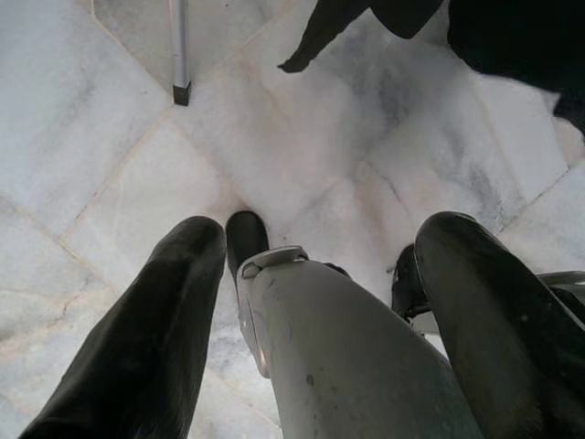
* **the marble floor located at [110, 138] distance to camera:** 0.587 m
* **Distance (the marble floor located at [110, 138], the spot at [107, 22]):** 0.177 m
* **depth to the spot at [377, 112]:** 0.649 m
